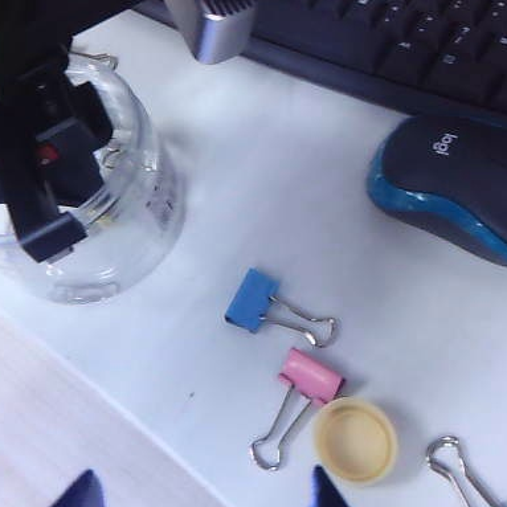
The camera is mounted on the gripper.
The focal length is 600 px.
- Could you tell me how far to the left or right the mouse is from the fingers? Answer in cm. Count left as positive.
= -9.9
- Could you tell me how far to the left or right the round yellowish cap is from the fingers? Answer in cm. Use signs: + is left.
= -4.3
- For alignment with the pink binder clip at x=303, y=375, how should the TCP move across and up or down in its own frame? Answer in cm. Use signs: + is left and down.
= -2.2, 9.8
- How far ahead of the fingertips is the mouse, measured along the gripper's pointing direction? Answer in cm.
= 16.4
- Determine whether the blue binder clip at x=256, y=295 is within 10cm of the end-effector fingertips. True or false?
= False
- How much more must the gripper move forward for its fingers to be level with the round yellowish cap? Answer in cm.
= 10.2
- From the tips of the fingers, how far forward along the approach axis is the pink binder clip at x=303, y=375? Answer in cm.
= 12.4
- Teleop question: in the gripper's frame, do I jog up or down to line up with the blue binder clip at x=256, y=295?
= down
